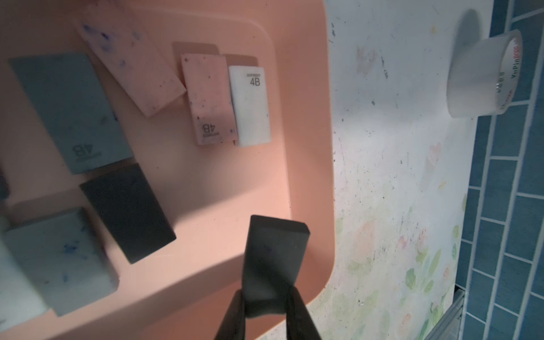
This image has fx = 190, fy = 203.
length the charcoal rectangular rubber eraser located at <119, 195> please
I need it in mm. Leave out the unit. 45
